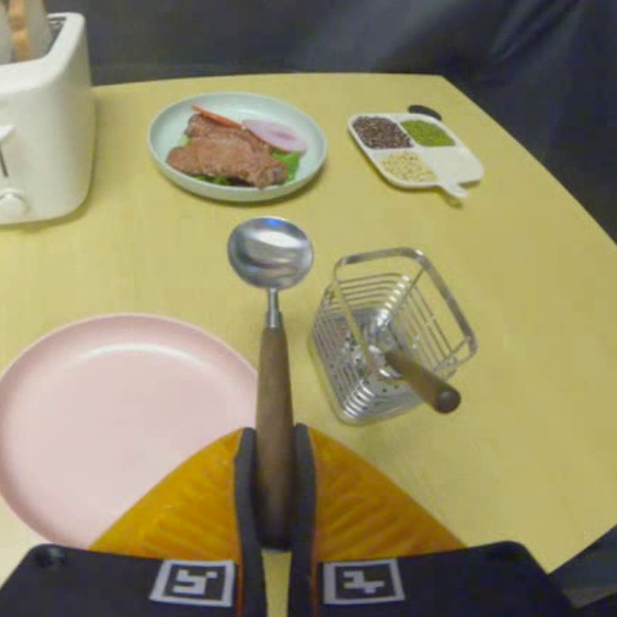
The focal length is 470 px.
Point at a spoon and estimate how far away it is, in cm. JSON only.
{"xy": [268, 247], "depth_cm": 24.8}
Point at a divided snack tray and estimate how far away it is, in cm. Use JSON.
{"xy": [417, 163], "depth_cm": 57.4}
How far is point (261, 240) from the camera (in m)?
0.251
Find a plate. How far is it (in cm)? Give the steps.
Position in the image: (244, 105)
Opposite edges: (149, 147), (326, 147)
Span in pixels = 326 − 149 = 177 px
True span ≈ 20.5 cm
Distance = focal length × true span / span in pixels = 470 × 20.5 / 177 = 54.4 cm
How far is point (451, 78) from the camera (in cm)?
83.8
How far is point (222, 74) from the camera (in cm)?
73.8
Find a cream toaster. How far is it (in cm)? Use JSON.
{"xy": [13, 110], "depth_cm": 31.4}
